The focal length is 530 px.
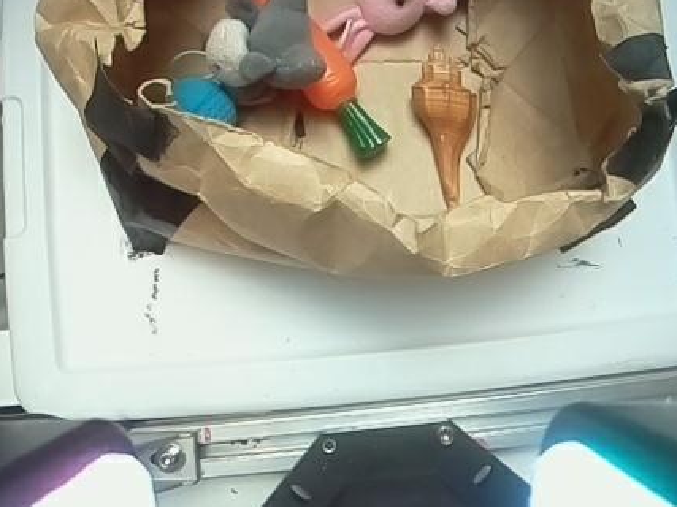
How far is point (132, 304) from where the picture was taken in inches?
11.24

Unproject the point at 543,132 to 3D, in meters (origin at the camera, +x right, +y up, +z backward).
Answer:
(0.116, 0.069, -0.298)

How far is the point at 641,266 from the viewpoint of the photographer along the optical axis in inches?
11.43

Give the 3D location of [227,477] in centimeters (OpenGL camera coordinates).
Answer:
(-6.2, -12.5, -28.4)

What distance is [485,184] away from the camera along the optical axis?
0.295 m

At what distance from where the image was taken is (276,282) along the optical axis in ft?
0.939

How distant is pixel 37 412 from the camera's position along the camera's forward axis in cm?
28.2

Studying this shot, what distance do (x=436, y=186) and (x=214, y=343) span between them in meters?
0.151

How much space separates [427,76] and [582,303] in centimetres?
15.1

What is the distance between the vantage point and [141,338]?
0.284 meters

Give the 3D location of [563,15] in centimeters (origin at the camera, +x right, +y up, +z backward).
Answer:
(13.0, 13.7, -29.8)

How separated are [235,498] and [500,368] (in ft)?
0.533

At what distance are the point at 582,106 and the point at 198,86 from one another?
209 millimetres

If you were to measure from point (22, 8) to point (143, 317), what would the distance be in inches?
7.92

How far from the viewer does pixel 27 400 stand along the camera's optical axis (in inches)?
11.08

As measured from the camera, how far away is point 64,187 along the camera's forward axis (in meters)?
0.291

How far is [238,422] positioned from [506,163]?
0.208m

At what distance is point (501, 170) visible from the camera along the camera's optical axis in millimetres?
297
